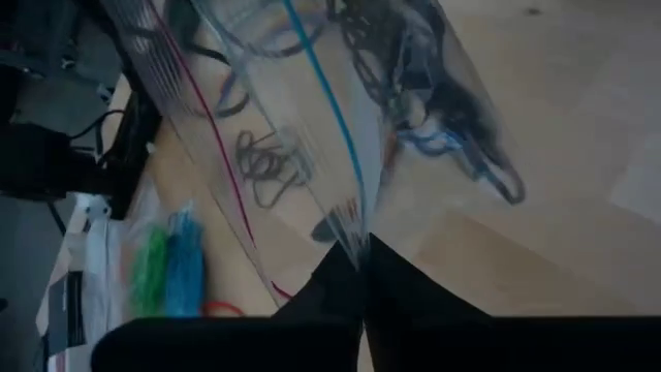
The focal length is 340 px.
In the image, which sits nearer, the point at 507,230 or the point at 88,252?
the point at 507,230

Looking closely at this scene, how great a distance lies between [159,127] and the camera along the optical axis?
0.47 metres

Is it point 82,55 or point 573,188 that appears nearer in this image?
point 573,188

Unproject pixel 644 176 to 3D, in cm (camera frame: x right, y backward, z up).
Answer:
(16.5, -17.5, 0.7)

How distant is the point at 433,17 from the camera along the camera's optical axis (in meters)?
0.25

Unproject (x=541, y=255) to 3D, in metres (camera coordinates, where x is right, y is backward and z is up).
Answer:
(0.123, -0.196, -0.039)

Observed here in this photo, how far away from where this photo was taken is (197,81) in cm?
42.4

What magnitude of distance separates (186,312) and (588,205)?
0.35 meters

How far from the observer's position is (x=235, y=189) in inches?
14.18

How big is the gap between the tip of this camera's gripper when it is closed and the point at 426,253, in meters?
0.14

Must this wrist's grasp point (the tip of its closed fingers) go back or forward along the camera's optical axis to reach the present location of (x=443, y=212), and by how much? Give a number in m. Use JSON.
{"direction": "forward", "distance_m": 0.123}

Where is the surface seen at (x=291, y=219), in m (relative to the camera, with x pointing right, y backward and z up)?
(-0.038, -0.310, -0.028)

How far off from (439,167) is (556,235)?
82mm

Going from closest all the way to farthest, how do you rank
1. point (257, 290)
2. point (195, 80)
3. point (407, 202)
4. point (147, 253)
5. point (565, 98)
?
point (565, 98), point (407, 202), point (257, 290), point (147, 253), point (195, 80)

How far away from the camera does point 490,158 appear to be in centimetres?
21.9

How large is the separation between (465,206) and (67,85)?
327.0 cm

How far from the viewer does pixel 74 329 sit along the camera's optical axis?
0.39 metres

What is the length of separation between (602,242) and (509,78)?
113 millimetres

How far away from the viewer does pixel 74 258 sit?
429 mm

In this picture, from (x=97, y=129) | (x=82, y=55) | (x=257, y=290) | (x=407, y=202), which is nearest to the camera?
(x=407, y=202)

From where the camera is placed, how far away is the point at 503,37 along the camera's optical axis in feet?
0.74

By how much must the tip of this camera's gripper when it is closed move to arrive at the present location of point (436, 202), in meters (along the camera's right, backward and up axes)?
(0.063, -0.126, 0.010)

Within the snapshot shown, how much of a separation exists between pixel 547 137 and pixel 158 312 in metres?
0.39

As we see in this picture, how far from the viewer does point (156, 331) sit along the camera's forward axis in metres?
0.04

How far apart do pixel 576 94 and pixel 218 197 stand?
0.33m

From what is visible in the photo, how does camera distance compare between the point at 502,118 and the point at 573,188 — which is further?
the point at 502,118

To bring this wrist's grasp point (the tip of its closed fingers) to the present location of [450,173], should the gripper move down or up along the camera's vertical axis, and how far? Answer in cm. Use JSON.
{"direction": "up", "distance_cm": 3.0}
